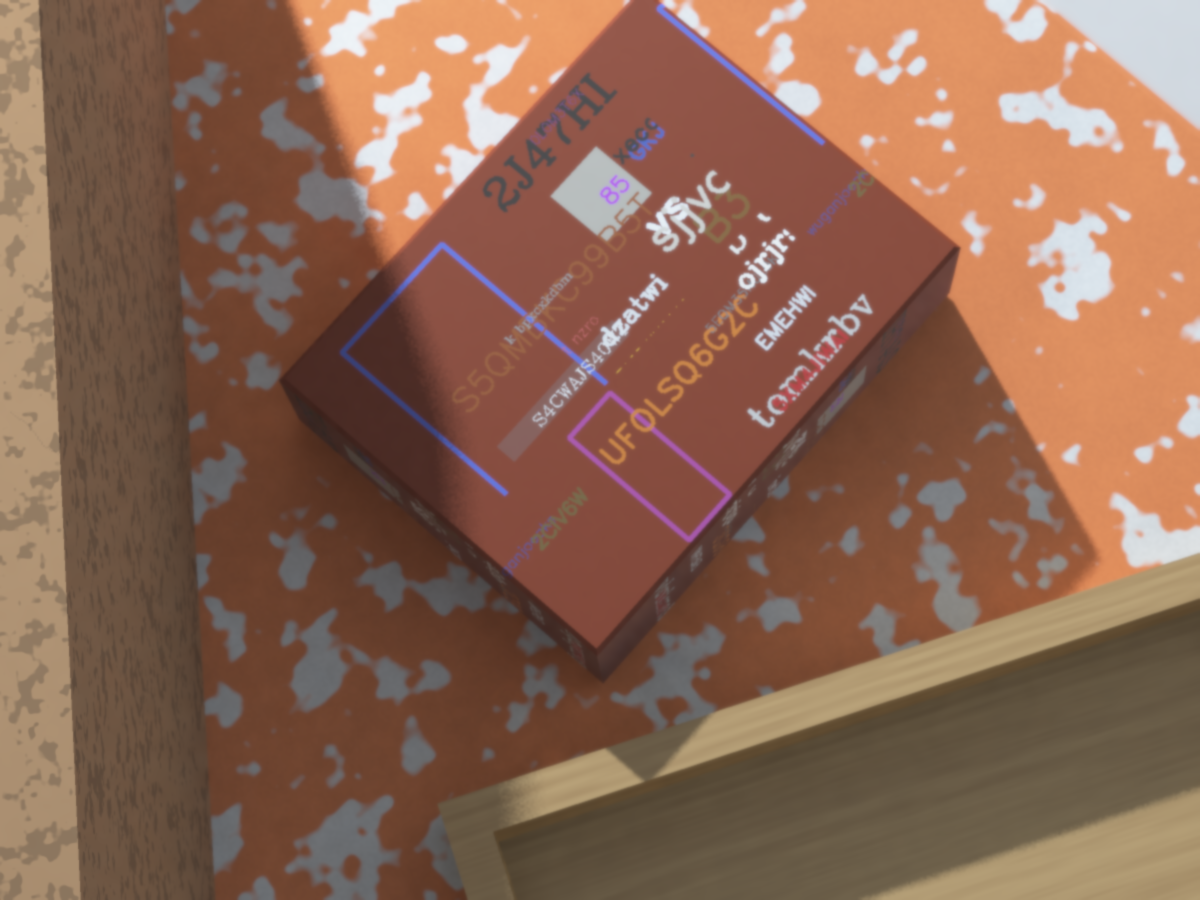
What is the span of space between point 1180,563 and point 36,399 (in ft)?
0.634

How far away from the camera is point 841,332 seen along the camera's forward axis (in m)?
0.528

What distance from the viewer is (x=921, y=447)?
1.813 ft

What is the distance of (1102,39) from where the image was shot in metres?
1.288

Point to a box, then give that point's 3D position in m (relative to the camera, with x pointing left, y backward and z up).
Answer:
(622,332), at (-0.004, -0.530, 0.019)

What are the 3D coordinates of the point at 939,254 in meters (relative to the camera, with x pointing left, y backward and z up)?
(-0.054, -0.531, 0.031)

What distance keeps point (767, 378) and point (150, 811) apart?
0.397ft

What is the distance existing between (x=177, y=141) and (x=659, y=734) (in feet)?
0.444

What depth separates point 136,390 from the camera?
50.4 centimetres

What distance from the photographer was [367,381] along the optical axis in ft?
1.737

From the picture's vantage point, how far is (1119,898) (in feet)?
1.743

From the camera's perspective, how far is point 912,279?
0.530m

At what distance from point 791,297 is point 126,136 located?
0.355 feet

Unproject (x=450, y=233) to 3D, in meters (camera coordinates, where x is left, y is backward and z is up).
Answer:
(0.024, -0.535, 0.035)

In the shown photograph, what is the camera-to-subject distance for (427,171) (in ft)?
1.860
